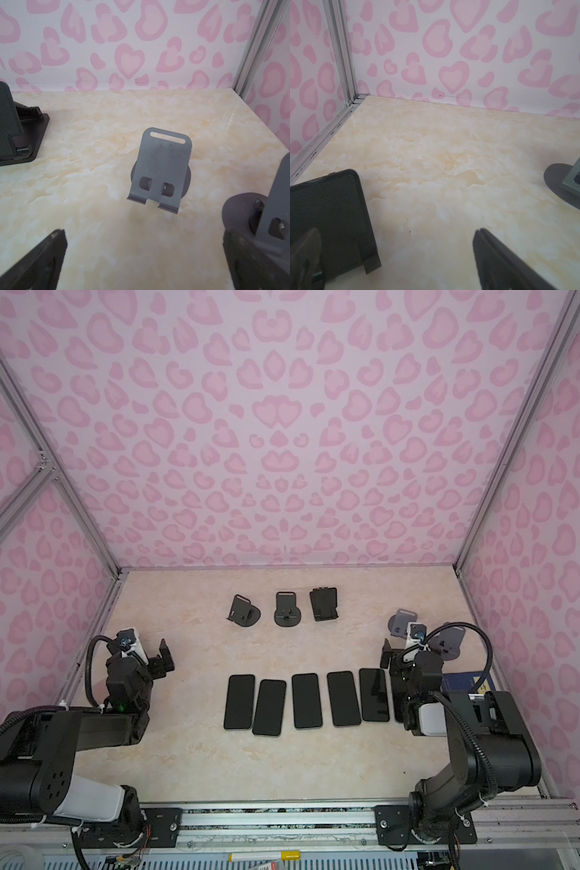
<question>How far from the camera would you say point 435,213 is, in cm? Tell me briefly.</question>
<answer>Somewhere near 22.0 cm.</answer>
<question>farther from camera: point 494,274 or the black textured phone stand at pixel 321,213? Tell me briefly.</question>
<answer>The black textured phone stand at pixel 321,213.</answer>
<question>How far is point 348,20 from me, looking through this camera, in cm? Tell me briefly.</question>
<answer>36.2 cm.</answer>
<question>Which is farther out, the metal rail at pixel 344,63 or point 565,98? Answer in a sentence.</question>
<answer>The more distant is point 565,98.</answer>
